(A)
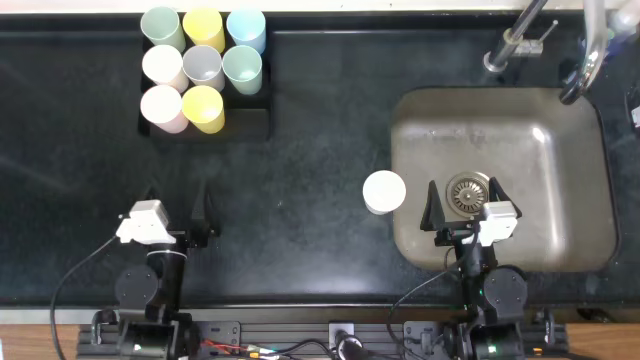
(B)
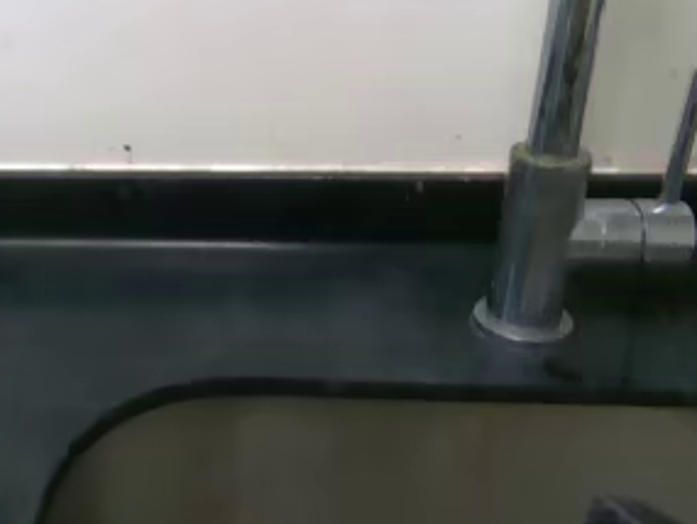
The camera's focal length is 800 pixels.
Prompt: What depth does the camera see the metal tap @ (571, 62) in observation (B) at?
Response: 34.3 centimeters

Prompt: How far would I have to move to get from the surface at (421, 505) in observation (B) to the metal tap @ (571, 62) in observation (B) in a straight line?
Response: 18.5 centimeters

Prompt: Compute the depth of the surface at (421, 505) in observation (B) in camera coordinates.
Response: 29.6 centimeters

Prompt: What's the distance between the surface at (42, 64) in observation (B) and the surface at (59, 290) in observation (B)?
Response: 13.2 centimeters

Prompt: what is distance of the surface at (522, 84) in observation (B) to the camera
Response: 45.5 centimeters

